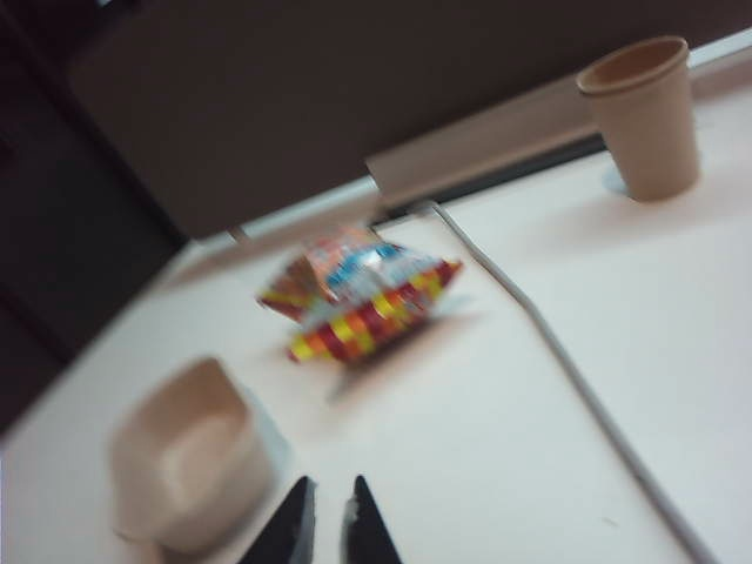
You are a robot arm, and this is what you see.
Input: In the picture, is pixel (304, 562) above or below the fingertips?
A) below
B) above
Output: A
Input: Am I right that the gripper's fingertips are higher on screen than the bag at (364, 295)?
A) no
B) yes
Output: A
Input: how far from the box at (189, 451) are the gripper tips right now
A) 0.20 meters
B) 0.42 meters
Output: B
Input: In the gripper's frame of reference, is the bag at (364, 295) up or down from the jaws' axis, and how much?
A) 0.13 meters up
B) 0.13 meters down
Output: B
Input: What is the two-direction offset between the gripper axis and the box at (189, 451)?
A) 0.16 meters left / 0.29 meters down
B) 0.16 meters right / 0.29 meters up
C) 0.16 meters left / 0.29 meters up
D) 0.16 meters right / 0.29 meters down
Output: A
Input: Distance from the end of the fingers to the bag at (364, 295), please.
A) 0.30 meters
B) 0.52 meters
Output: A
